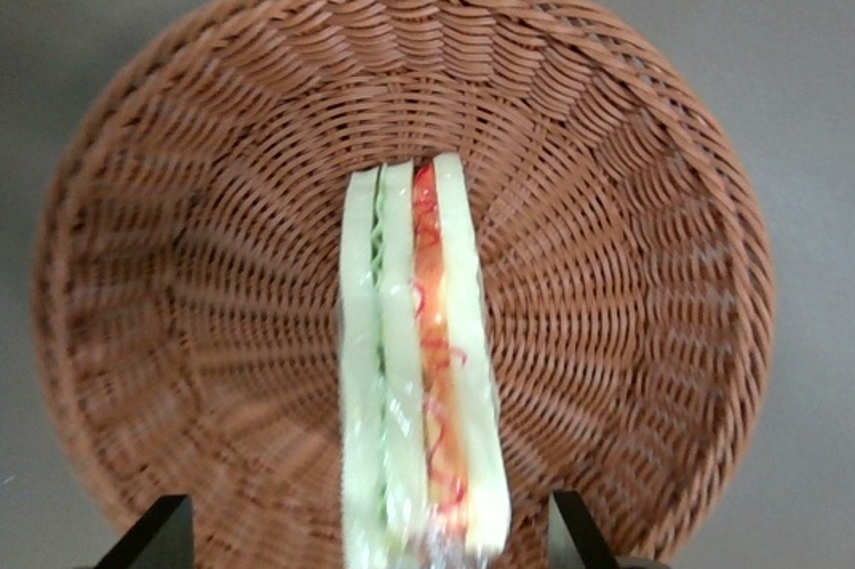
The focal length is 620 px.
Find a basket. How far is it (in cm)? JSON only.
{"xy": [633, 235], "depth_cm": 28.0}
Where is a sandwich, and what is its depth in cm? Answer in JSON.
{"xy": [419, 381], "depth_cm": 20.4}
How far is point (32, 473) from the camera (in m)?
0.308
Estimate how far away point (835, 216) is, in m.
0.293
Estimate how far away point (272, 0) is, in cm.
21.5
